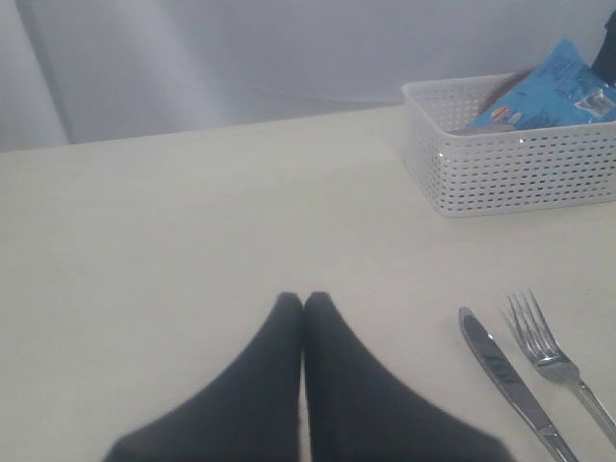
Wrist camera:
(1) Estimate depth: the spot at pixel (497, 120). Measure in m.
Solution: The camera is 0.495 m from the spot at pixel (497, 120).
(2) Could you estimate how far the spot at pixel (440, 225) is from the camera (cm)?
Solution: 45.7 cm or so.
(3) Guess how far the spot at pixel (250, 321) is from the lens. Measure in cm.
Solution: Looks like 36.8 cm.
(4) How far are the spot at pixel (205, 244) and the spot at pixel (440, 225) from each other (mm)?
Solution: ~226 mm
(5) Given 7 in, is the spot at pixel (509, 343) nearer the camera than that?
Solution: no
